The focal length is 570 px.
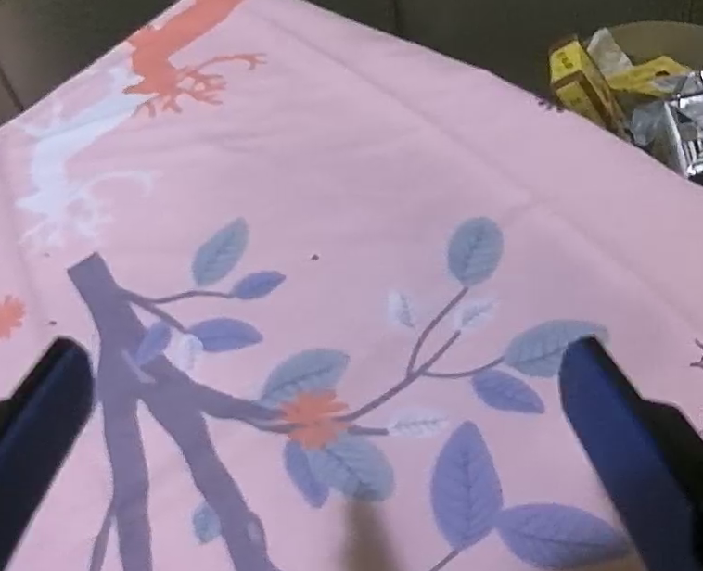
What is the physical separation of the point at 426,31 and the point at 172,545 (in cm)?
66.8

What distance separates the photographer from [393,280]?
0.272 metres

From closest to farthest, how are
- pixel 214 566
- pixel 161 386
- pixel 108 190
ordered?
pixel 214 566
pixel 161 386
pixel 108 190

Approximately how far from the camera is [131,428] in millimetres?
248

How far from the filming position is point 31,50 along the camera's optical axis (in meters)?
0.640

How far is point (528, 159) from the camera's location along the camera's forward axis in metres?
0.293

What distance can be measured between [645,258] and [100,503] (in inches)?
10.93

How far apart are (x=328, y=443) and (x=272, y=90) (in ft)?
0.816

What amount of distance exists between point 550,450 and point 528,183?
14.0cm

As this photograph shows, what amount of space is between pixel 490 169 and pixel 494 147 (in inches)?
0.60

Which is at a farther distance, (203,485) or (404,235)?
(404,235)

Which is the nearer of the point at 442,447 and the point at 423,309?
the point at 442,447

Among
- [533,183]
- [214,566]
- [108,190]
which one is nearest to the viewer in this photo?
[214,566]

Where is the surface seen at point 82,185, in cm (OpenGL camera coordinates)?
(-18.4, 6.4, -35.6)

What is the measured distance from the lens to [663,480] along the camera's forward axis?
75 mm

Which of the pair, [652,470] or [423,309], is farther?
[423,309]

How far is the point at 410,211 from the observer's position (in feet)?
0.959

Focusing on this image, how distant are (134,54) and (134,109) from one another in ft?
0.319

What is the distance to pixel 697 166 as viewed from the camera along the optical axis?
10.17 inches

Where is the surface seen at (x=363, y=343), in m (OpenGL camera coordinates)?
(0.005, -0.026, -0.257)

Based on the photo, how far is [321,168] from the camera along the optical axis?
1.055 feet

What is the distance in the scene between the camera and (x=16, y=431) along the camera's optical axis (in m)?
0.075

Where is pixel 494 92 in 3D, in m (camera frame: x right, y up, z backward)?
(0.087, 0.113, -0.320)
